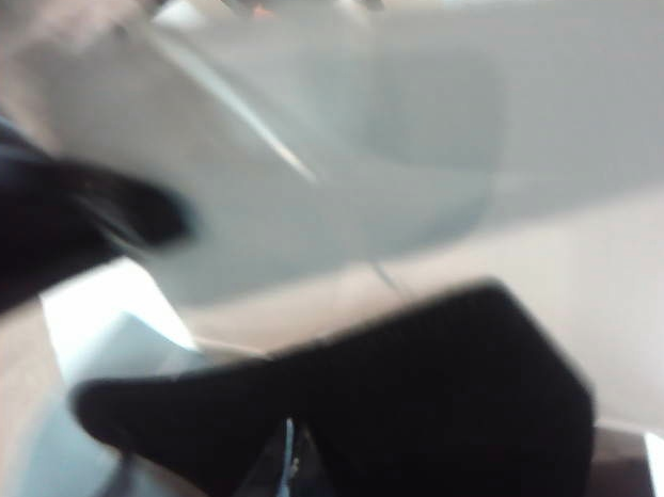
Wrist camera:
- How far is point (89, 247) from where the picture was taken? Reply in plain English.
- It's roughly 0.097 meters from the lens.
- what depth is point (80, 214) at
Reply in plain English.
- 0.092 meters or so.
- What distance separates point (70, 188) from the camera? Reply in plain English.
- It's roughly 0.088 meters from the lens.
